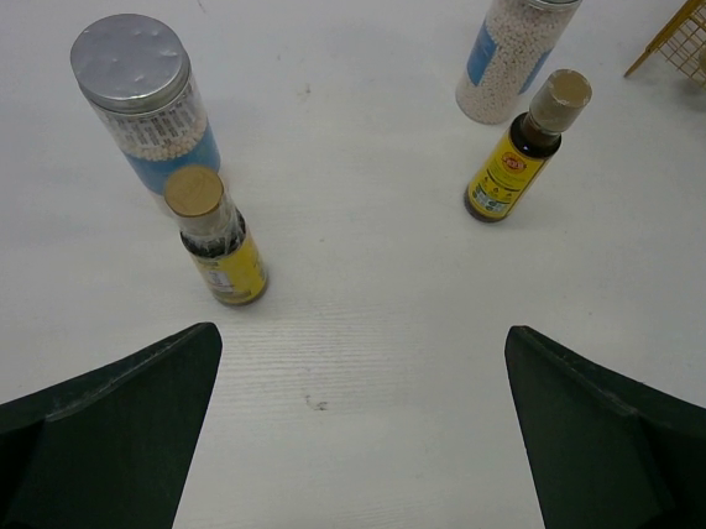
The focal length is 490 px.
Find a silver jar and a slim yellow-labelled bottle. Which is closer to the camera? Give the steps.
Silver jar: pixel (129, 59), depth ≈ 24.9 cm
Slim yellow-labelled bottle: pixel (529, 141), depth ≈ 31.3 cm
Comparison: 24.9 < 31.3
Answer: silver jar
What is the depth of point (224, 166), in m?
0.399
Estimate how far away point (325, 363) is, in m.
0.361
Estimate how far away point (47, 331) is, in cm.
34.3
